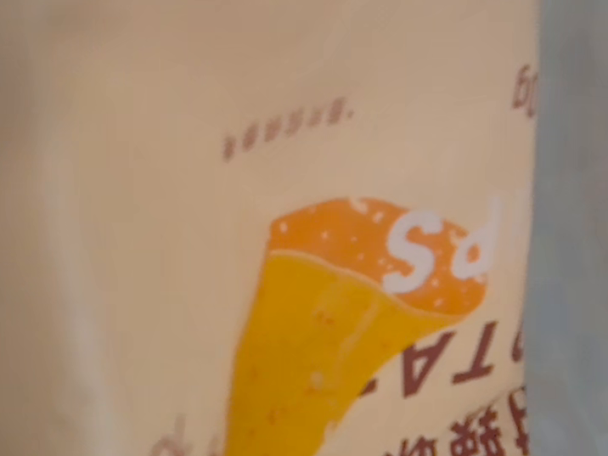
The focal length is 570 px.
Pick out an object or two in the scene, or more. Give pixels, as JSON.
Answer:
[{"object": "pale orange snack packet", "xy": [105, 79]}]

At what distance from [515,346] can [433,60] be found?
0.056m

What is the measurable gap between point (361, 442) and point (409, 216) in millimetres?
40

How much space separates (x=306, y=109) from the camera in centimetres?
7.8

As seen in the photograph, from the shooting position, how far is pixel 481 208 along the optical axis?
0.100 m

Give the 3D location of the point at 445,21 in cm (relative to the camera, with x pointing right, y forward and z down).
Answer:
(1.8, 8.8, -2.6)

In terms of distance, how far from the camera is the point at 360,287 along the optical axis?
0.091 metres

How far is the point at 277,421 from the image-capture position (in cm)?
9.4

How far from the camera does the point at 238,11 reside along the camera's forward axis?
0.216 ft

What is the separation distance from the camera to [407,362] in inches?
4.03

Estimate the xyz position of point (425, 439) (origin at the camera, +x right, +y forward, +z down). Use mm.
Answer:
(22, 110, 38)

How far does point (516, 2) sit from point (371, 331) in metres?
0.050

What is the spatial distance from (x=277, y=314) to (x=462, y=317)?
3.5cm

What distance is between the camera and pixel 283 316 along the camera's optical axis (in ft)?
0.291

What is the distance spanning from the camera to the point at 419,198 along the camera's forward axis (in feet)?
0.301
